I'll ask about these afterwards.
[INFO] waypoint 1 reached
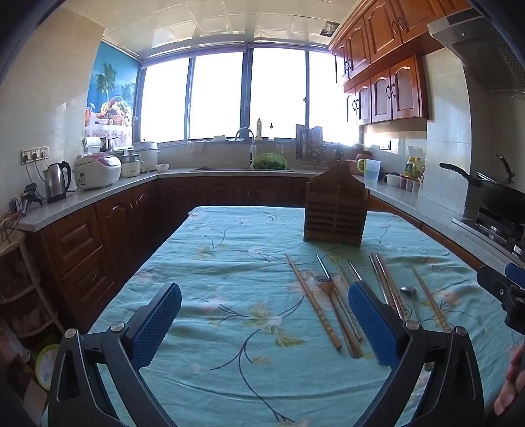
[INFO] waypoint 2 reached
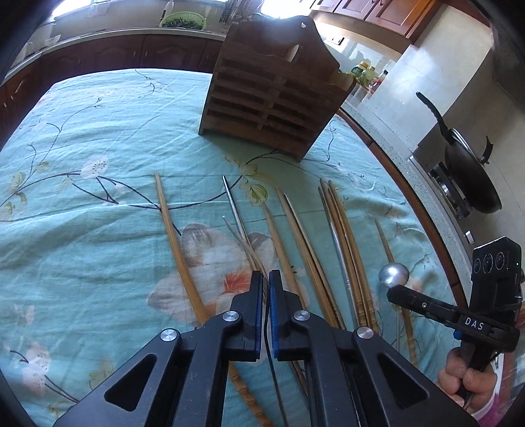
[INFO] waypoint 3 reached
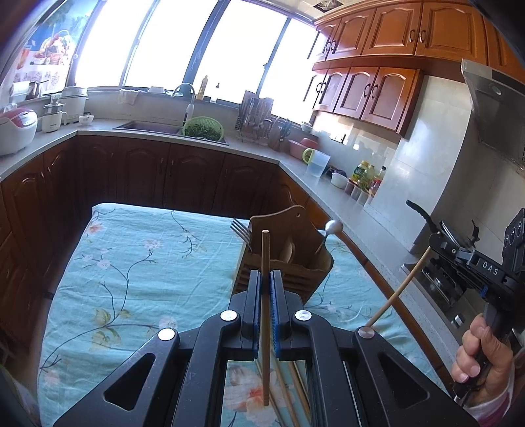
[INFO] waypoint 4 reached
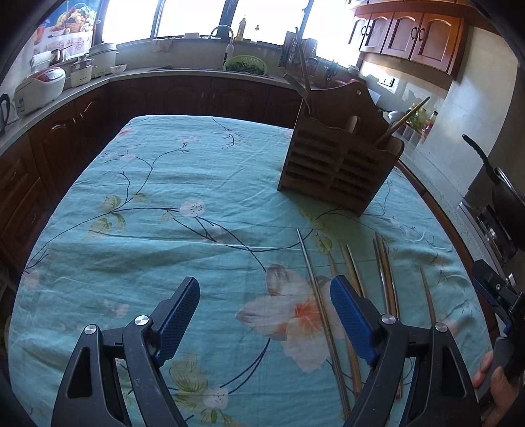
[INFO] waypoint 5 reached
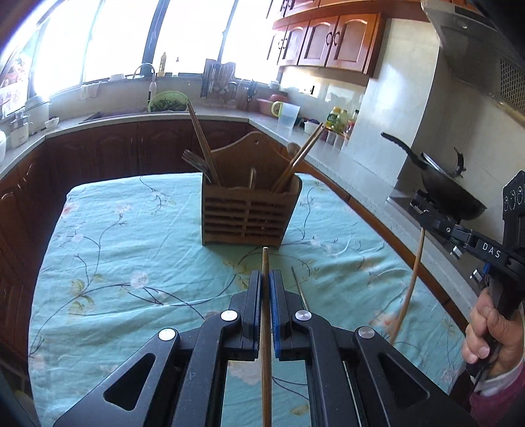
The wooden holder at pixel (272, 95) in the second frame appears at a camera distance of 19 cm.
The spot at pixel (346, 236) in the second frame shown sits 24 cm from the camera.
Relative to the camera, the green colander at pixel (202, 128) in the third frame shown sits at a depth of 139 cm.
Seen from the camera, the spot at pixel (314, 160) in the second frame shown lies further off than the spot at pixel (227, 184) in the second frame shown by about 10 cm.
